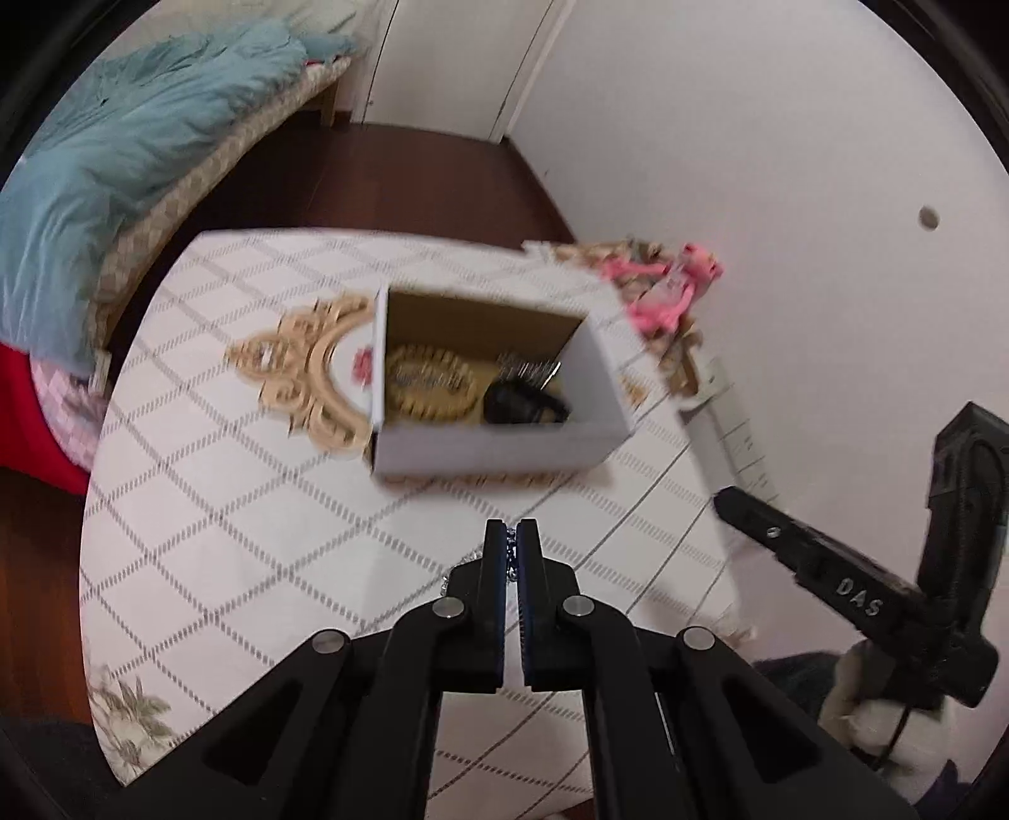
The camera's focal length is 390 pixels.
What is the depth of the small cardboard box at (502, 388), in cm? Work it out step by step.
Real size ≈ 13.5 cm
Edges: (501, 474), (503, 303)
Apparent size = √((503 − 501)² + (474 − 303)²) = 171 px
Distance = focal length × real size / apparent size = 390 × 13.5 / 171 = 30.8 cm
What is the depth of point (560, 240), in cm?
141.5
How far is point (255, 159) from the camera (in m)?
1.12
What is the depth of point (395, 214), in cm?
117.6
